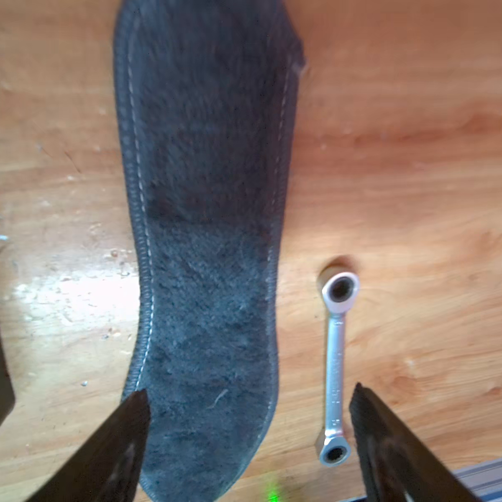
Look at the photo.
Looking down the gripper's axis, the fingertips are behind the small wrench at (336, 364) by 5 cm.
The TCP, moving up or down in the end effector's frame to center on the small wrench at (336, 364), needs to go 4 cm down.
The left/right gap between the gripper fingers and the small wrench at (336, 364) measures 5 cm to the right.
